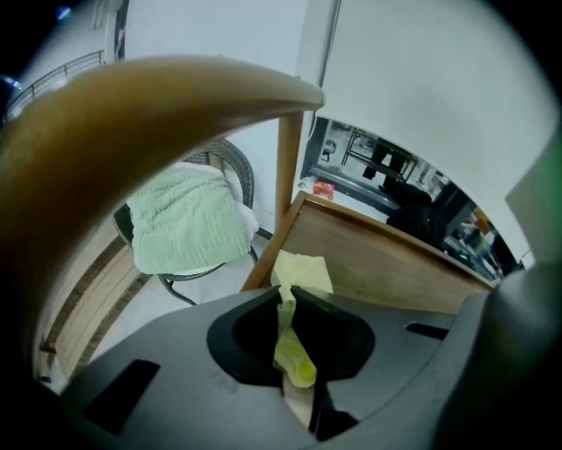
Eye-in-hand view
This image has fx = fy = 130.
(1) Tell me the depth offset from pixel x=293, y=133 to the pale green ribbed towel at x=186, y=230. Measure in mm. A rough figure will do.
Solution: by 215 millimeters
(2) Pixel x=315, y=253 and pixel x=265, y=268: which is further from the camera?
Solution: Pixel x=315, y=253, it's more distant.
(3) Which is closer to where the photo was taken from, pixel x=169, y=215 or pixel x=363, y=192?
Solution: Pixel x=169, y=215 sits closer.
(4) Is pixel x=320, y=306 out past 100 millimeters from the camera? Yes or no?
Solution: No.
